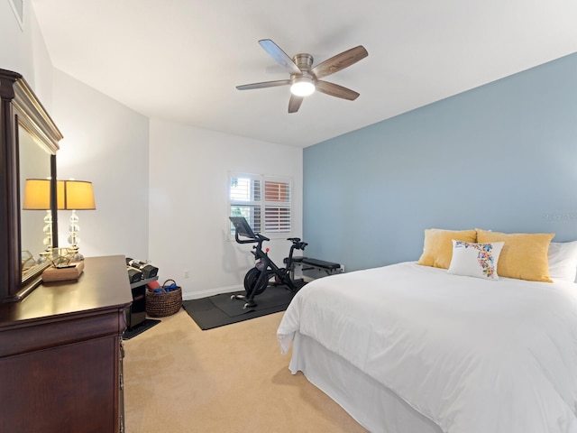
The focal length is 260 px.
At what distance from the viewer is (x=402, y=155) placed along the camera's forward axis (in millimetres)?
3523

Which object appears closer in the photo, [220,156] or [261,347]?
[261,347]

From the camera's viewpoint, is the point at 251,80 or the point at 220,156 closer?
the point at 251,80

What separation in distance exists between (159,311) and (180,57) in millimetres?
2884

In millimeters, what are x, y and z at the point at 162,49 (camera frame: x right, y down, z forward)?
(-1026, -1365, 2117)

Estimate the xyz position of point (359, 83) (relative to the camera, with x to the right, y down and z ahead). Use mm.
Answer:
(729, -1370, 2672)

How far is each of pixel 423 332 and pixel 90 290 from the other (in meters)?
1.60

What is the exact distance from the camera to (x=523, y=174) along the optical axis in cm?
250

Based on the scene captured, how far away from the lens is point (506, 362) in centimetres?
103

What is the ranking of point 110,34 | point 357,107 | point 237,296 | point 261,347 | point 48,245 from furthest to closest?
point 237,296
point 357,107
point 261,347
point 110,34
point 48,245

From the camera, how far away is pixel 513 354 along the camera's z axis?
1.06 meters

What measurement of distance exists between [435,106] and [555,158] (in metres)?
1.31

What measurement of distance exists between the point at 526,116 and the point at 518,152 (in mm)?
339

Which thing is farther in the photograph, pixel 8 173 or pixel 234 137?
pixel 234 137

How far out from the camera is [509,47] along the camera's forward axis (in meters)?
2.12

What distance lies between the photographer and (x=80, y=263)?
1.63 metres

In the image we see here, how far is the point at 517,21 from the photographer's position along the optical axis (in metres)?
1.83

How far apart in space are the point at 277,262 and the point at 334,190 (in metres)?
1.71

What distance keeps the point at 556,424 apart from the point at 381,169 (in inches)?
126

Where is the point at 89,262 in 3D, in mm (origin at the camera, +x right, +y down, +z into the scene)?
(-1528, 357, 1994)

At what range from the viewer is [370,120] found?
12.3ft

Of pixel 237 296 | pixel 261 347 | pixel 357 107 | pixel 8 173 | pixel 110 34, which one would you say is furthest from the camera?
pixel 237 296

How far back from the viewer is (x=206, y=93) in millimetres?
2898
